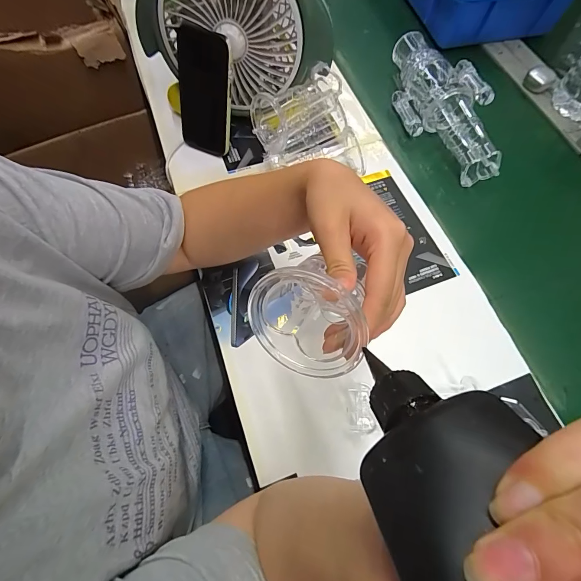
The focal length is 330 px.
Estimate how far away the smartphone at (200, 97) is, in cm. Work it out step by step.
Edges: (202, 27), (208, 154)
Actual size across the view ≈ 17.9 cm
Size in pixels = √((208 − 202)² + (154 − 27)²) = 127 px
Distance = focal length × actual size ÷ size in pixels = 330 × 17.9 ÷ 127 = 46.5 cm
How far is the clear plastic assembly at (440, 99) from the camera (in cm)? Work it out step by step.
Edges: (392, 51), (501, 159)
Actual size across the view ≈ 24.7 cm
Size in pixels = √((501 − 392)² + (159 − 51)²) = 153 px
Distance = focal length × actual size ÷ size in pixels = 330 × 24.7 ÷ 153 = 53.3 cm
